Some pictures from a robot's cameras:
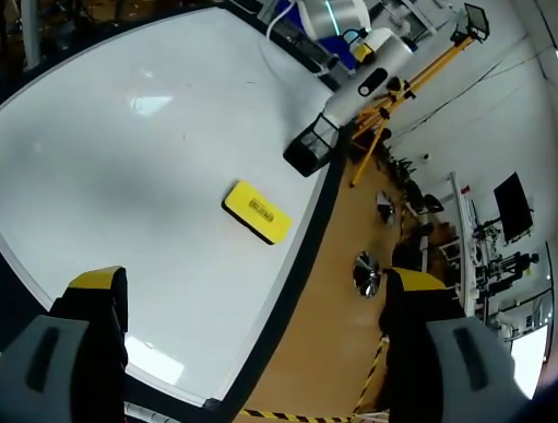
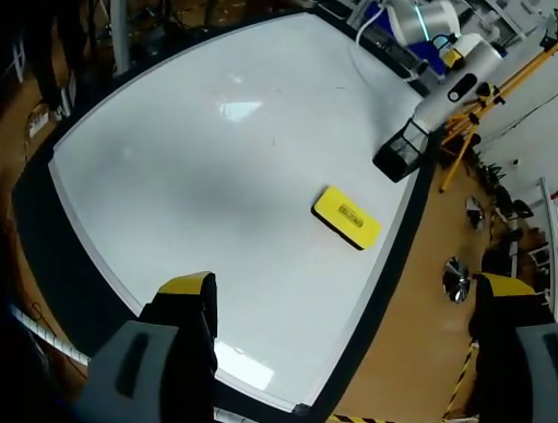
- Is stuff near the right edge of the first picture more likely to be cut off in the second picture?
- Yes
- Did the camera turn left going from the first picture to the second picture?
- Yes
